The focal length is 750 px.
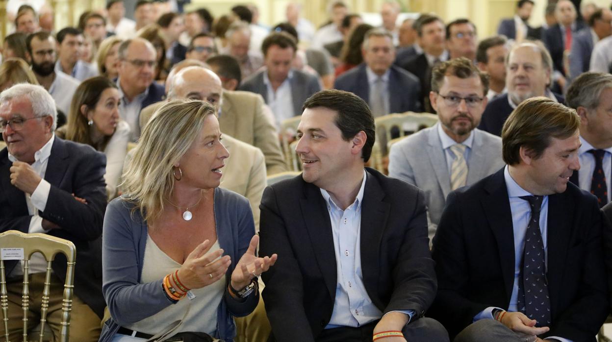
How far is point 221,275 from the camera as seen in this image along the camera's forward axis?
2.44 meters

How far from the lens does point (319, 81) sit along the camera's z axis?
23.8 ft

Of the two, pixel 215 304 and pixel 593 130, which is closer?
pixel 215 304

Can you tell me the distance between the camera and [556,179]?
9.25 feet

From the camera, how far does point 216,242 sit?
8.87ft

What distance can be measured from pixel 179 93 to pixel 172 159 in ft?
4.80

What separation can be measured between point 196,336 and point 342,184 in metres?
0.76

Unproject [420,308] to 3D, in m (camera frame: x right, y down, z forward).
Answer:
(0.40, 0.48, 2.60)

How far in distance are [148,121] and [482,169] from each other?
183cm

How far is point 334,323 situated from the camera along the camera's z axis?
2740 mm

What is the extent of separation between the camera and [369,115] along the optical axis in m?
2.85

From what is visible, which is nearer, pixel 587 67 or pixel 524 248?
pixel 524 248

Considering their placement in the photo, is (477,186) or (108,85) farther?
(108,85)

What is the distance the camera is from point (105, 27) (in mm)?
9531

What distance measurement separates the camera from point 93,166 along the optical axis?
3.43 metres

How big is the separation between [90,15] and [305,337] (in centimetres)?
750

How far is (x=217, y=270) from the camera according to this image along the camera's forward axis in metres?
2.40

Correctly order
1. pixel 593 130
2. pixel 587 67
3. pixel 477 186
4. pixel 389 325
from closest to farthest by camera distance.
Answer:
1. pixel 389 325
2. pixel 477 186
3. pixel 593 130
4. pixel 587 67

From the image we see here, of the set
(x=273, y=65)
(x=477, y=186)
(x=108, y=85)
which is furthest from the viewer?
(x=273, y=65)

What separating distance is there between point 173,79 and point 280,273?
1.89 metres

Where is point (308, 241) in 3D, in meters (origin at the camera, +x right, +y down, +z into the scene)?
(0.01, 0.26, 2.74)

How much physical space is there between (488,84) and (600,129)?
75 cm

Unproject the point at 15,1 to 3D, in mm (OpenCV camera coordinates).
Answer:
(-4452, -2601, 11531)
